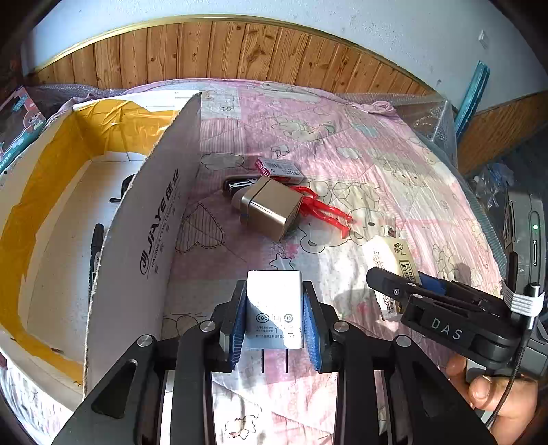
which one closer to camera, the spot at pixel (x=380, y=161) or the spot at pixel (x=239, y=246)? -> The spot at pixel (x=239, y=246)
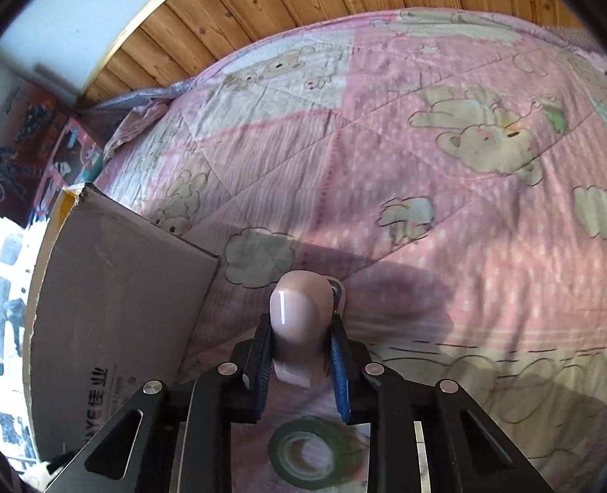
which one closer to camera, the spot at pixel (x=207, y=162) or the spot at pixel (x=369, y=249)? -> The spot at pixel (x=369, y=249)
